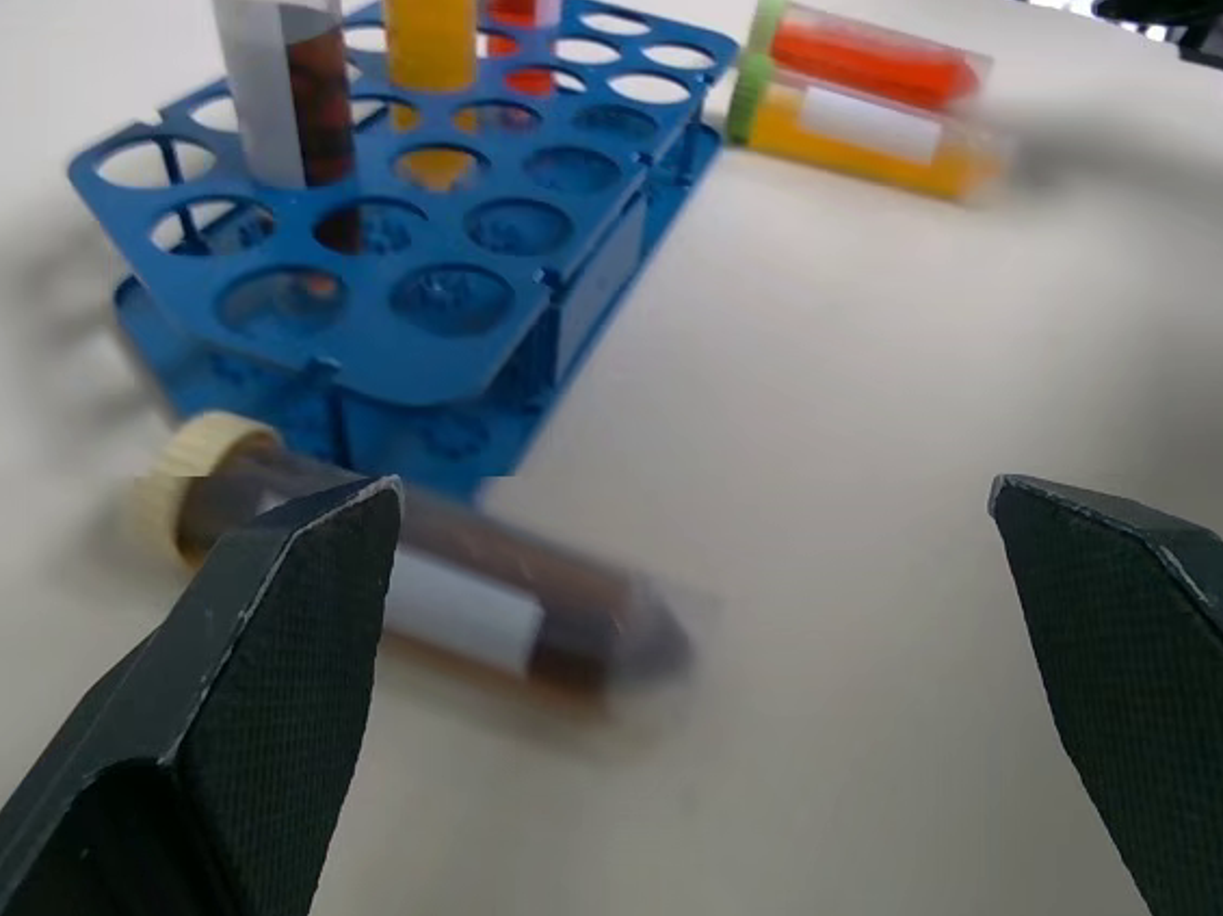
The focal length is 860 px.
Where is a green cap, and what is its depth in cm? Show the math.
Pixel: (756, 70)
Endpoints: (738, 141), (759, 55)
Size in the image = sqrt((759 - 738)^2 + (141 - 55)^2) = 89 px
True size ≈ 3.7 cm
Depth = focal length * true size / size in the image = 860 * 3.7 / 89 = 35.8 cm
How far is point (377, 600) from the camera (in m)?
0.09
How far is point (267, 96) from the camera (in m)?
0.21
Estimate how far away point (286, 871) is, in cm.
6.9
